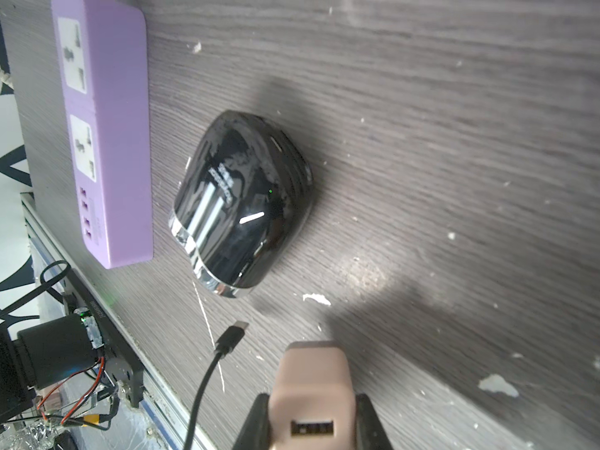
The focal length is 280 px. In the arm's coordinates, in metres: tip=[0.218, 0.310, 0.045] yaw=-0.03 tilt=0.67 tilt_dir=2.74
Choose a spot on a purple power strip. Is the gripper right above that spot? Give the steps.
Purple power strip: at (99, 28)
Where the gripper would land: (326, 408)
Offset right in the image ≈ -0.151 m
Offset up in the image ≈ 0.143 m
Image right, in the arm's axes = (cos(yaw), sin(yaw)) = (cos(-0.03), sin(-0.03)) = (1.000, -0.030)
Image up, in the arm's axes = (-sin(yaw), cos(yaw)) = (0.030, 1.000)
Move = offset right × image right + offset up × image up = -0.151 × (1.000, -0.030) + 0.143 × (0.030, 1.000) = (-0.147, 0.148) m
Goal = tip + move = (0.218, 0.310) + (-0.147, 0.148) = (0.071, 0.458) m
Distance to move = √((-0.147)² + 0.148²) = 0.209 m
Lined up (within 0.02 m)? 0.209 ≥ 0.02, so no
